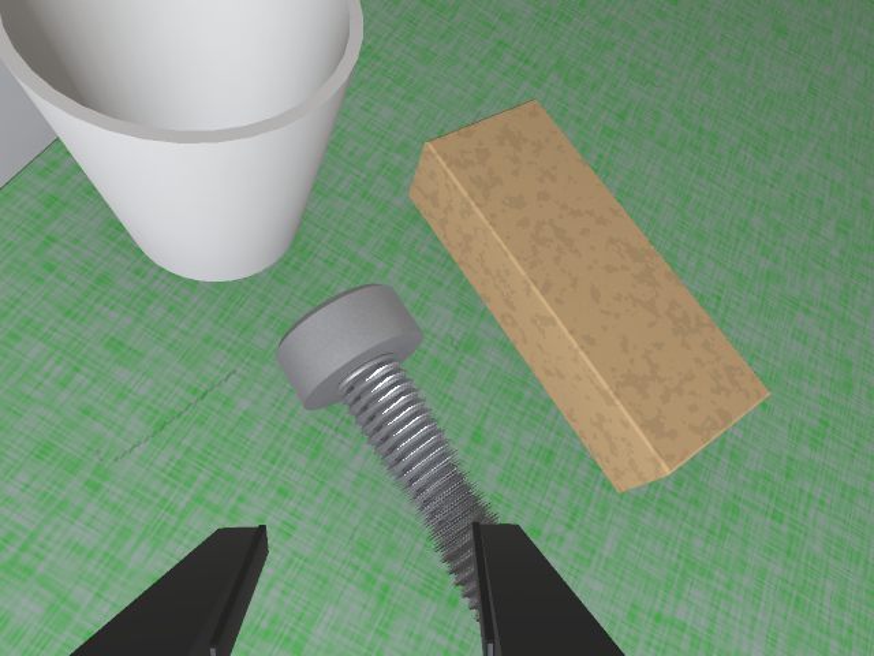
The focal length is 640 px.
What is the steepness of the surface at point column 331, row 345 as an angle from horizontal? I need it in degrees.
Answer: 28
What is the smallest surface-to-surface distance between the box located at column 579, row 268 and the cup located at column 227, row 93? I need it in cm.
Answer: 3.3
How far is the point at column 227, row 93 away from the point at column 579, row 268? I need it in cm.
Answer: 12.0
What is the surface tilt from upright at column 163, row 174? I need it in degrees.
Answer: 8
